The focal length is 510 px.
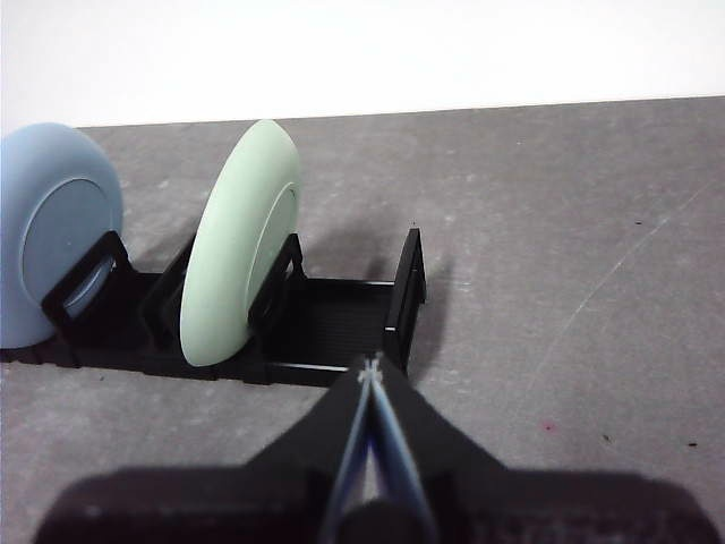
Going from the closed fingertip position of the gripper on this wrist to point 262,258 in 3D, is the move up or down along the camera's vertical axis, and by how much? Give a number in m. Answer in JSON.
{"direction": "up", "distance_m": 0.034}

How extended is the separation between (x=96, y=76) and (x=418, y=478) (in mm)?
966

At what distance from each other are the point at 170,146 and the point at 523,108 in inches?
21.12

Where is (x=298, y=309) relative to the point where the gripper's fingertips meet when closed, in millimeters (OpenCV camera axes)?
(-68, 11, 342)

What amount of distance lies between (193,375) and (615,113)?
615mm

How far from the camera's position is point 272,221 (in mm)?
365

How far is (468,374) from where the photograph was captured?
403 millimetres

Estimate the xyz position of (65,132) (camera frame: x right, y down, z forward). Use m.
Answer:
(-0.252, -0.114, 0.423)

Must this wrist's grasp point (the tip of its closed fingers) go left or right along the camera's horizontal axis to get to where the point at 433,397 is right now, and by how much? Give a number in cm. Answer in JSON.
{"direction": "right", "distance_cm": 4.7}

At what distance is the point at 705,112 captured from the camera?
0.654m

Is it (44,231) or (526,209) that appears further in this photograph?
(526,209)

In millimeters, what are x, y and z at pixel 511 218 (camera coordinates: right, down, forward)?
(149, -56, 545)

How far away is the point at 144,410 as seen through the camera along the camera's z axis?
0.421 m

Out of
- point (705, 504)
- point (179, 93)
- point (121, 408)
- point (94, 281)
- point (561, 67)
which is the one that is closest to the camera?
point (705, 504)

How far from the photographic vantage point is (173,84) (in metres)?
0.830

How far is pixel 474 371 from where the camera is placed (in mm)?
404

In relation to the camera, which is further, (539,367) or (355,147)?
(355,147)

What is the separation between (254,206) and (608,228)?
0.359 metres

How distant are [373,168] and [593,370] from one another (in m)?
0.384

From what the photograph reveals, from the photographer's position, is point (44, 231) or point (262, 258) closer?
point (262, 258)

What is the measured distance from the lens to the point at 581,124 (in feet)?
2.213

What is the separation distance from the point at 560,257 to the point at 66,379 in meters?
0.467

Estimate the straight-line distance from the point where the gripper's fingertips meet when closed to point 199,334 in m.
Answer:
0.232

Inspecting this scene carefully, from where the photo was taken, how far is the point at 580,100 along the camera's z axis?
2.380ft

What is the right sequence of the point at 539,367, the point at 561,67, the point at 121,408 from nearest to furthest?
1. the point at 539,367
2. the point at 121,408
3. the point at 561,67

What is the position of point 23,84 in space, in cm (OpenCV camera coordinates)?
(-60.2, -32.2, 88.3)

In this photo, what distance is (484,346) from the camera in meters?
0.421
